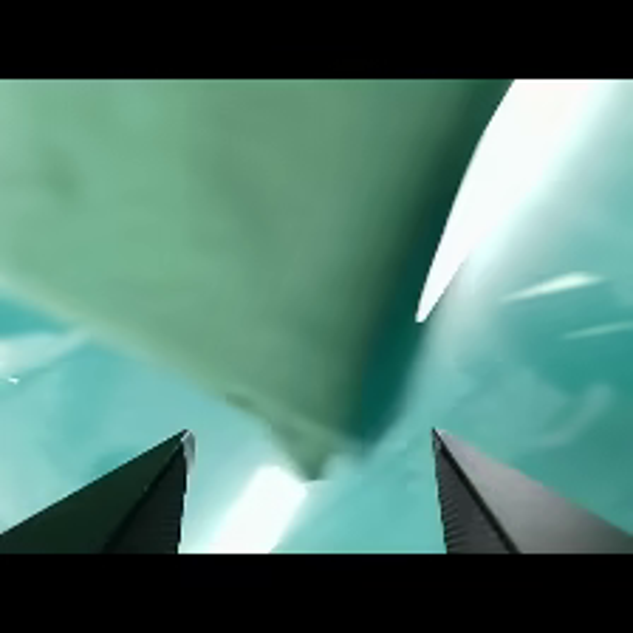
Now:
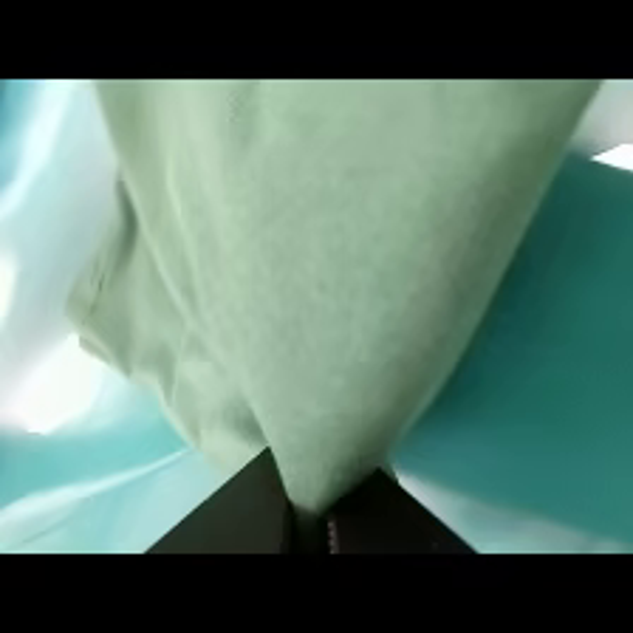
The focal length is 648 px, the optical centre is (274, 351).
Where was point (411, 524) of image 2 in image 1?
on the gripper
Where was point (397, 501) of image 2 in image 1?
on the gripper
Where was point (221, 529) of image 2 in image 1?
on the gripper
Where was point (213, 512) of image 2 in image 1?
on the gripper
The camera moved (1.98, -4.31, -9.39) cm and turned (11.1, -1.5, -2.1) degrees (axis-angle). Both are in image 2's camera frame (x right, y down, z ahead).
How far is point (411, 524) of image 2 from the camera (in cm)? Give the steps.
Match in image 1: it moves with the camera, so can't triangulate
Depth ≈ 11.5 cm
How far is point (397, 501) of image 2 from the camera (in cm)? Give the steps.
Match in image 1: it moves with the camera, so can't triangulate
Depth ≈ 12.5 cm
